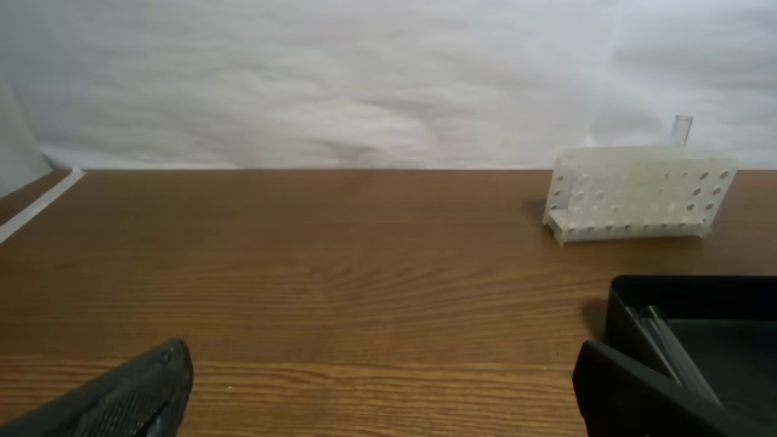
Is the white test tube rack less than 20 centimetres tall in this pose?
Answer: yes
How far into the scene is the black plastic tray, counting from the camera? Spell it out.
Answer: thirty-two centimetres
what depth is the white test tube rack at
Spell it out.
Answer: forty-two centimetres
